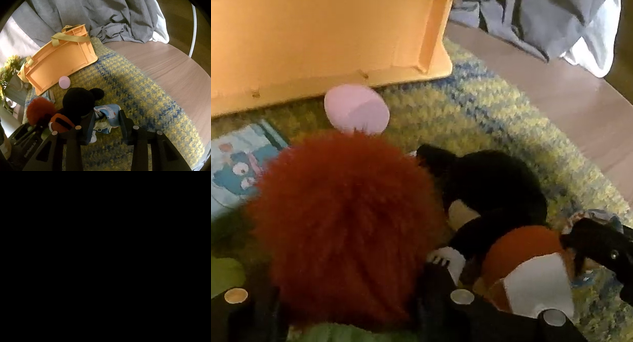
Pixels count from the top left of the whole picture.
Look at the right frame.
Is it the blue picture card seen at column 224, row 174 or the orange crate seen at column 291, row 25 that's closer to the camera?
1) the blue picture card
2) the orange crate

1

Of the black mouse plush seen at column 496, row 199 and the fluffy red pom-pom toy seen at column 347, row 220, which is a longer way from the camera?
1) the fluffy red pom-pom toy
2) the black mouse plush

2

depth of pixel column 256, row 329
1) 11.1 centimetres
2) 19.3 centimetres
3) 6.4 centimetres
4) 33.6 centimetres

3

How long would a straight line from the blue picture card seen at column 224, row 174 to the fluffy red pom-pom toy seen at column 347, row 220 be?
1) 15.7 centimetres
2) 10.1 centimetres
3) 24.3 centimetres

2

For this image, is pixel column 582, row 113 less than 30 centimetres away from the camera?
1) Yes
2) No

2

